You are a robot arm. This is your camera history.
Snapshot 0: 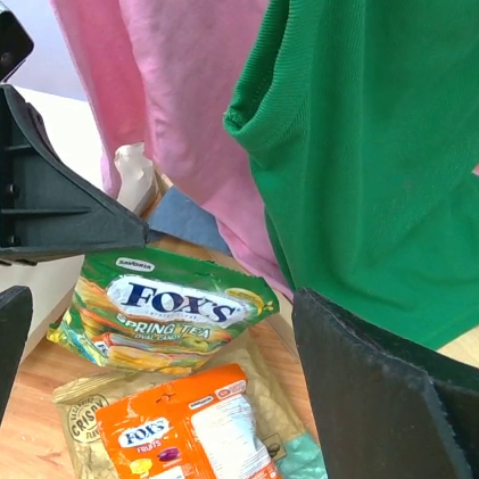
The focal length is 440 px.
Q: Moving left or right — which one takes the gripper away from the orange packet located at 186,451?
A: left
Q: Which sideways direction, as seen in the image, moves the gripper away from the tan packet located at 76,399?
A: right
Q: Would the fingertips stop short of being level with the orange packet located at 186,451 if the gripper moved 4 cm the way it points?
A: no
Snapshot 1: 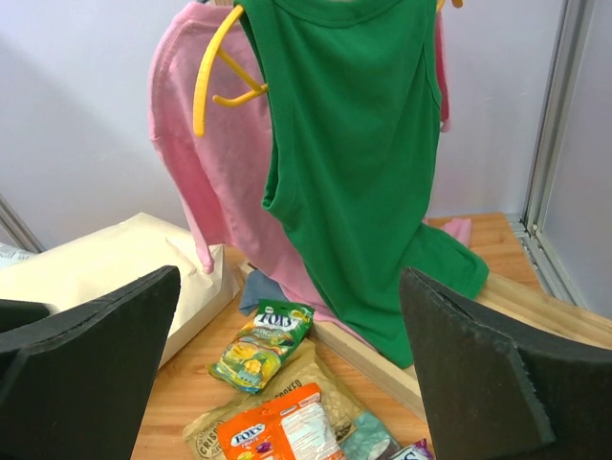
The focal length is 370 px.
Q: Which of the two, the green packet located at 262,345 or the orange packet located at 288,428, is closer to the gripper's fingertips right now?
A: the orange packet
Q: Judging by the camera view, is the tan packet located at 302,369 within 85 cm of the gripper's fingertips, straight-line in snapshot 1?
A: yes
